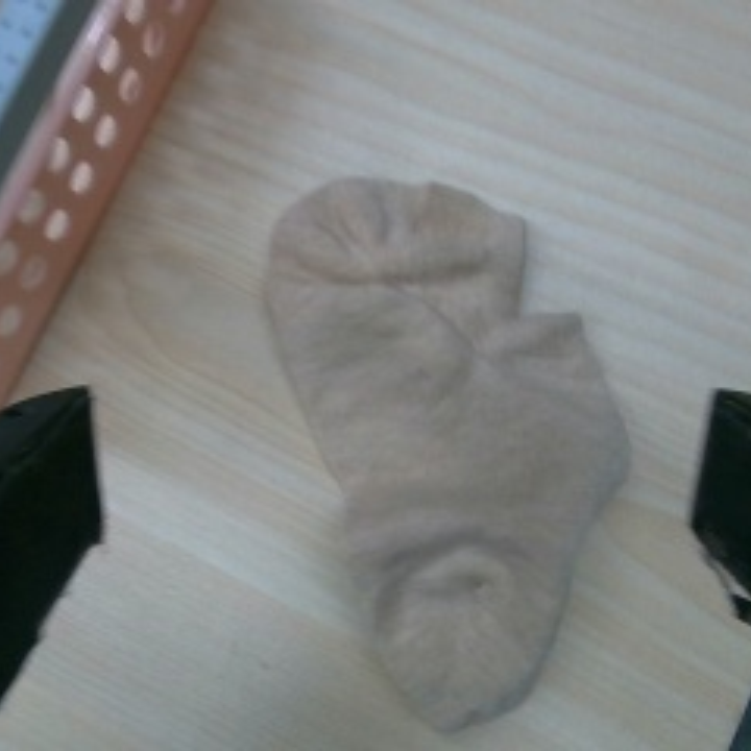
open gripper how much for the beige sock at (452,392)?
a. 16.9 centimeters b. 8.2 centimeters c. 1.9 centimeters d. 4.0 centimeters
b
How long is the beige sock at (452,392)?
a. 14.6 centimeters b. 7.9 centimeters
a
